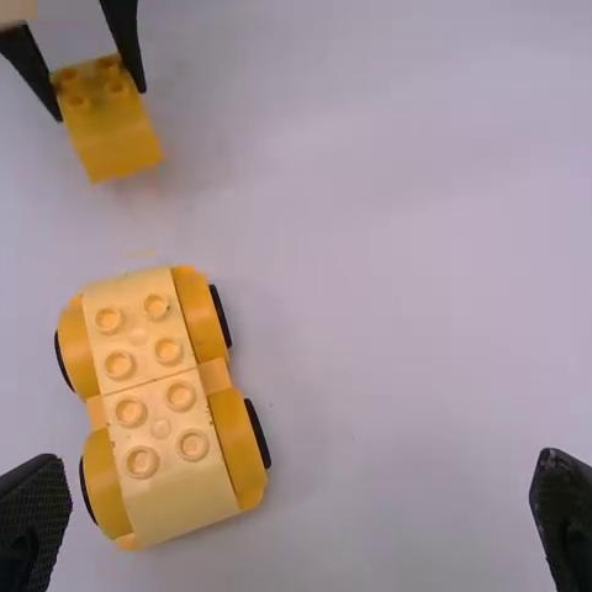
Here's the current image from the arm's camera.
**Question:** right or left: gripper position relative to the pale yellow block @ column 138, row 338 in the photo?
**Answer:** right

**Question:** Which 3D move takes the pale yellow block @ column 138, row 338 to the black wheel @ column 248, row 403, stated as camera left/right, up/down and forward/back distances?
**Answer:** right 3.5cm, down 2.4cm, forward 1.1cm

